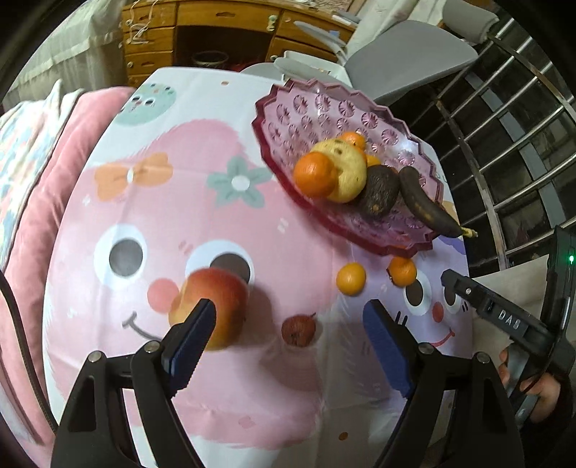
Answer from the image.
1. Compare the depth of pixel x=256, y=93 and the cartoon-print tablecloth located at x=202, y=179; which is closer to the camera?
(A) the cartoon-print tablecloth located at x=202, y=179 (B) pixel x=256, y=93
A
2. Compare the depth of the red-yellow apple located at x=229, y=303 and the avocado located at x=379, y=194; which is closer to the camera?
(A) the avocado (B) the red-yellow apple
B
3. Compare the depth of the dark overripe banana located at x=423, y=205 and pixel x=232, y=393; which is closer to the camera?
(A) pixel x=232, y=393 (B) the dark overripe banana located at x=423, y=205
A
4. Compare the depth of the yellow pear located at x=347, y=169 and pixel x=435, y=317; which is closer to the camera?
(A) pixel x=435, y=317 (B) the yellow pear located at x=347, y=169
B
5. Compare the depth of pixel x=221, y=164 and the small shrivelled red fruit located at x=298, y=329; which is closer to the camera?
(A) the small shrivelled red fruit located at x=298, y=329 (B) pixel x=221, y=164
A
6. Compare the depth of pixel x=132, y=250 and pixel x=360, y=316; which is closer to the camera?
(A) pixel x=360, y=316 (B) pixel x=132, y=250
B
